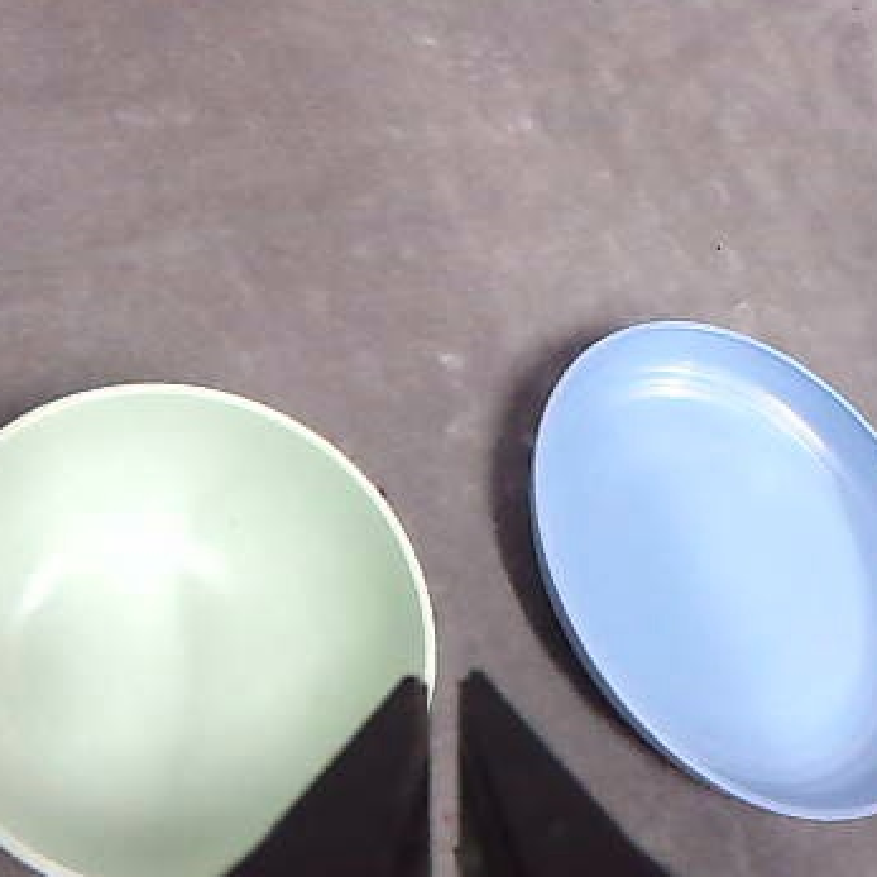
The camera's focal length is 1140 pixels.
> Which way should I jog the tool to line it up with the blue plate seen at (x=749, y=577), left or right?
right
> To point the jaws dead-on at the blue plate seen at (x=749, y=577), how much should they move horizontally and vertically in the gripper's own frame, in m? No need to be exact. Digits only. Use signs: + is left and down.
-0.12, +0.14
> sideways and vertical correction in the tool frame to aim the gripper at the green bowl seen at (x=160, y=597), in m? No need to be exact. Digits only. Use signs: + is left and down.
+0.09, +0.09
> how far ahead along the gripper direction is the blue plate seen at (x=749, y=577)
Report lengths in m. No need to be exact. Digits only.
0.30
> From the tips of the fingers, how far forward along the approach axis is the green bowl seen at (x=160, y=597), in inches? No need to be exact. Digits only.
8
